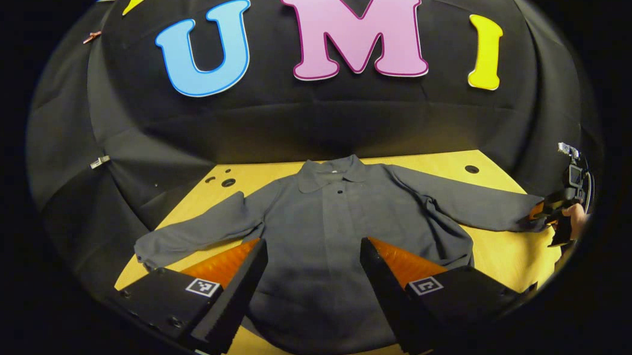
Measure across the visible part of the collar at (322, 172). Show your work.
Actual size ≈ 22.0 cm
Opposite edges: (297, 178), (363, 164)
Size in the image = √((363 - 297)² + (178 - 164)²) = 67 px
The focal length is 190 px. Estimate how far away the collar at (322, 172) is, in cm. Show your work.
Depth = focal length · actual size / size in the image = 190 · 22.0 / 67 = 62.4 cm
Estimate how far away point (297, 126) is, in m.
0.584
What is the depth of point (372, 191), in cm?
50.2
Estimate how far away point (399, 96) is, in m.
0.477
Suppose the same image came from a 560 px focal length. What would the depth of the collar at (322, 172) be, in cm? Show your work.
Depth = focal length · actual size / size in the image = 560 · 22.0 / 67 = 183.9 cm
